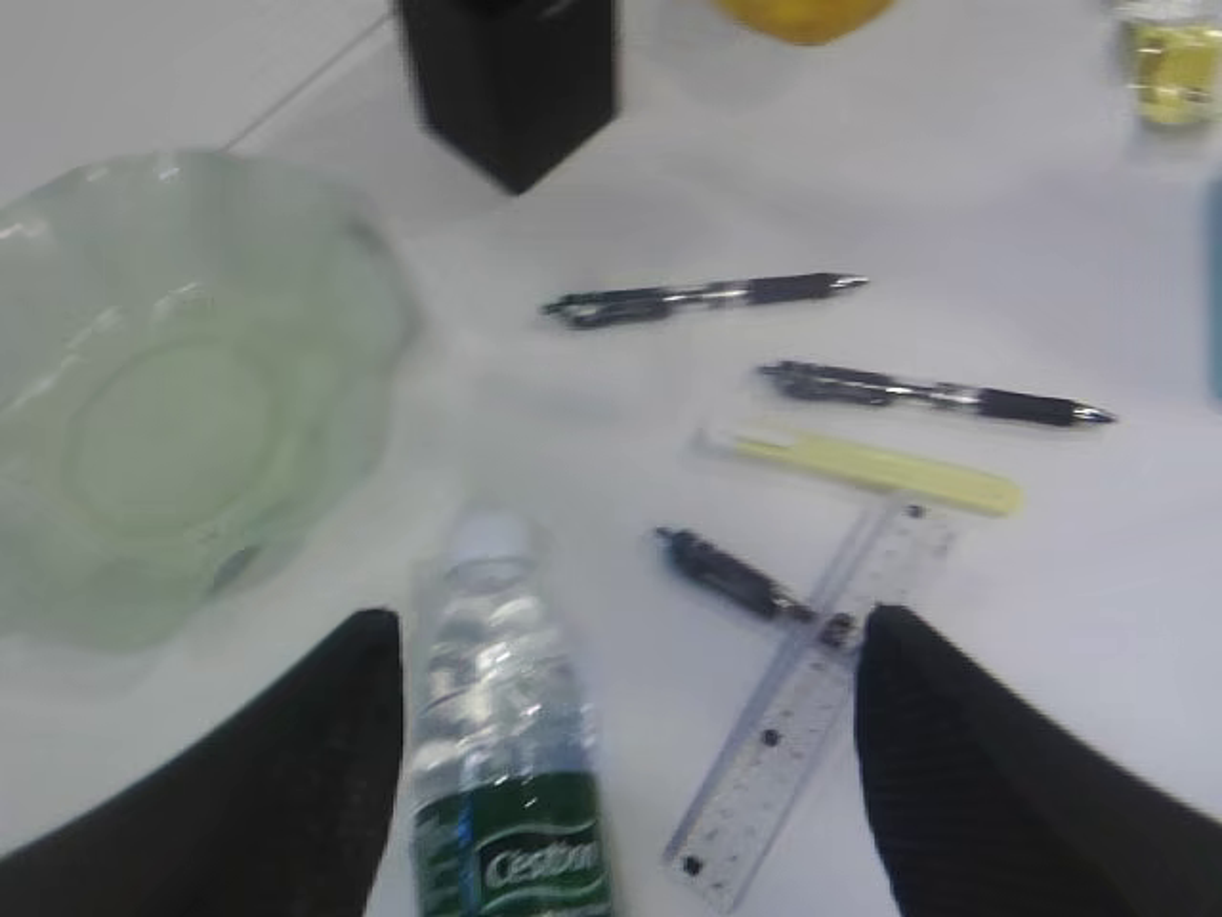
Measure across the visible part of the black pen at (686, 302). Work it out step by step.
True size: about 13.9 cm
Endpoints: (545, 314), (849, 289)
Apparent size = sqrt((849 - 545)^2 + (314 - 289)^2) = 305 px
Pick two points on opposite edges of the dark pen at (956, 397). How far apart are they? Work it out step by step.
True size: about 13.9 cm
Endpoints: (771, 377), (1114, 415)
Apparent size = sqrt((1114 - 771)^2 + (415 - 377)^2) = 345 px
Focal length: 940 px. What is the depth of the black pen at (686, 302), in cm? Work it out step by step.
Distance = focal length * true size / apparent size = 940 * 13.9 / 305 = 42.8 cm
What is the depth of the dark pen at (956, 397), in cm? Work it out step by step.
Distance = focal length * true size / apparent size = 940 * 13.9 / 345 = 37.9 cm
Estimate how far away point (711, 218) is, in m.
0.452
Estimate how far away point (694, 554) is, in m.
0.369
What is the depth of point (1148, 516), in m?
0.374
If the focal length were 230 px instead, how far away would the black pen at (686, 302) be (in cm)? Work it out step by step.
Distance = focal length * true size / apparent size = 230 * 13.9 / 305 = 10.5 cm
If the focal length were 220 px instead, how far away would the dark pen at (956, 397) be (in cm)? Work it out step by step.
Distance = focal length * true size / apparent size = 220 * 13.9 / 345 = 8.9 cm
